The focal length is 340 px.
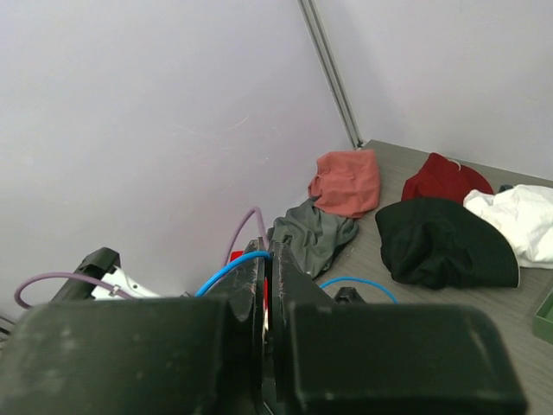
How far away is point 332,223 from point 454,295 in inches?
11.82

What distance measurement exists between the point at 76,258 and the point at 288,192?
1.949 feet

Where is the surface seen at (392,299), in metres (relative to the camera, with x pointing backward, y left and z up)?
(-0.684, -0.233, -0.187)

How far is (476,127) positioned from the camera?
30.04 inches

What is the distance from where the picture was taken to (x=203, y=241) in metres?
0.945

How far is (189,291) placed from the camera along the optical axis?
3.204 feet

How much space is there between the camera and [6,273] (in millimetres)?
704

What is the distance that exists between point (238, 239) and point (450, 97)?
0.661m

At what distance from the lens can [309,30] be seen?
2.951 ft

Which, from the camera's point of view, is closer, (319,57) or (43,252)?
(43,252)

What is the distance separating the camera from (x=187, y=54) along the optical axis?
0.753m

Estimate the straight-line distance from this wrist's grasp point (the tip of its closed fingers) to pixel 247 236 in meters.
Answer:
0.882

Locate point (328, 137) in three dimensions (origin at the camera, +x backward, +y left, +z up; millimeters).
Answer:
(-1069, -161, 221)

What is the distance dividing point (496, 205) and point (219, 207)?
2.143 feet

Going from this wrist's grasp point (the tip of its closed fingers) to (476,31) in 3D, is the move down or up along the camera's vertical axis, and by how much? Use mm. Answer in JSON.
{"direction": "up", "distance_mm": 342}

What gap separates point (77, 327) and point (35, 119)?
0.775 meters

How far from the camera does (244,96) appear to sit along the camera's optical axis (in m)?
0.866

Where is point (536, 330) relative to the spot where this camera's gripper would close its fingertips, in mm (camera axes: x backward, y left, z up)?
(-379, -411, -177)

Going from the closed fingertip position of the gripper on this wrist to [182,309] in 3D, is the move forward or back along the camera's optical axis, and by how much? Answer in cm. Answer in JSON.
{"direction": "back", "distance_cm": 11.6}

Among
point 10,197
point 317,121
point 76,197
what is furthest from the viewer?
point 317,121

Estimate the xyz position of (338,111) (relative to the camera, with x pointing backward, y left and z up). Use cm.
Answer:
(-105.6, -18.9, 29.7)

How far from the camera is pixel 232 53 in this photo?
80.9cm

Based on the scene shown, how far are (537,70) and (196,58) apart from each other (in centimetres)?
67.4

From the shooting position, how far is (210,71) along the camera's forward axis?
79.4cm

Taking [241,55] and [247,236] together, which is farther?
[247,236]

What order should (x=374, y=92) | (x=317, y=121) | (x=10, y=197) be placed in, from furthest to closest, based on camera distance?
(x=317, y=121) → (x=374, y=92) → (x=10, y=197)

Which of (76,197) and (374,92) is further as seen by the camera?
(374,92)
